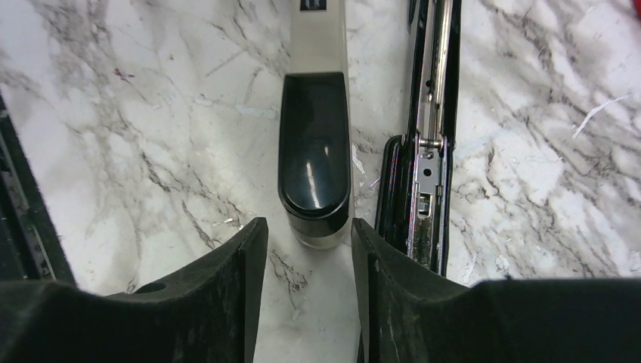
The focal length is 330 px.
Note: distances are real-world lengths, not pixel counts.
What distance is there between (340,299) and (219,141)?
11.4 cm

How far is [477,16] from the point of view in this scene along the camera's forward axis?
198 millimetres

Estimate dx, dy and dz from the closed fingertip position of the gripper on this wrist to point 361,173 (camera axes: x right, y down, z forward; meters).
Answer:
(0.028, -0.024, 0.038)

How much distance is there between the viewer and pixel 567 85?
0.616ft

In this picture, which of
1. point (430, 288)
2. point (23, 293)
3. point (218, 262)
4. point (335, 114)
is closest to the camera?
point (23, 293)

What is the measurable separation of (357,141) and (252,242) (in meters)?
0.10

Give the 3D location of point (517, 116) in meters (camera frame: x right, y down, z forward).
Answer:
(0.112, -0.038, 0.187)

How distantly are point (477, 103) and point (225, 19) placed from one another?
0.538 ft

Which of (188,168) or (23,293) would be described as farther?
(188,168)

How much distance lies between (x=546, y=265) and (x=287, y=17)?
0.21 m

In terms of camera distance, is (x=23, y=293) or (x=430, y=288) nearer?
(x=23, y=293)

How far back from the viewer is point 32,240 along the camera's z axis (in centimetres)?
19.5

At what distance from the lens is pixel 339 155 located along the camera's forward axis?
122 millimetres

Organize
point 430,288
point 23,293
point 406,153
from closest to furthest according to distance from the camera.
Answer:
point 23,293, point 430,288, point 406,153

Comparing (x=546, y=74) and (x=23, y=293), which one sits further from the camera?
(x=546, y=74)

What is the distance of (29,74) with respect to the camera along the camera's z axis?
0.694 feet

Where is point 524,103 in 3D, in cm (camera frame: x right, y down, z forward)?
(11.7, -4.6, 18.8)

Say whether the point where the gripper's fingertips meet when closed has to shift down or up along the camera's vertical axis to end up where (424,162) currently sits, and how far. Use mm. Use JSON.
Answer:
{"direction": "up", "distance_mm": 29}

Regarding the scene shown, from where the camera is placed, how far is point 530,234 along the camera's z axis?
0.577 ft

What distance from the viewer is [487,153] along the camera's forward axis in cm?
18.4

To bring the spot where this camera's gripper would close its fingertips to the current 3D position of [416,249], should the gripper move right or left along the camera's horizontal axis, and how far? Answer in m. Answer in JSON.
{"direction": "right", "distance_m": 0.049}

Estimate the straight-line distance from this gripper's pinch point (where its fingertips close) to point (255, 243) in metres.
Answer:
0.03

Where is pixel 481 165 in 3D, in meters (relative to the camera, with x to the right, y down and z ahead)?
(0.090, -0.010, 0.184)

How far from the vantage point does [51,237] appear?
19.4 cm

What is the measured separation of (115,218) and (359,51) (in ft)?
0.58

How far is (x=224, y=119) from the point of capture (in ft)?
0.65

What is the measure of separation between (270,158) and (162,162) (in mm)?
66
